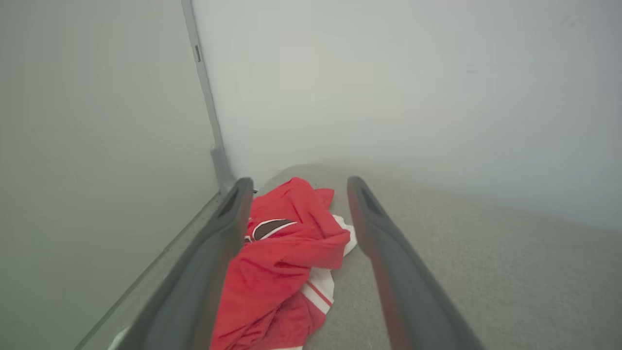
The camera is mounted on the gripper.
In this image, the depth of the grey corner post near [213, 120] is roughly 71.5 cm.
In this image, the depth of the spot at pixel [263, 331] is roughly 20.2 cm.
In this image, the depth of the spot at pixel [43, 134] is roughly 35.5 cm.
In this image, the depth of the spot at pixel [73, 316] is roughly 45.3 cm.
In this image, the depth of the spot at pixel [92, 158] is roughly 43.2 cm.
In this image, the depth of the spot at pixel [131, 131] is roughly 49.1 cm.
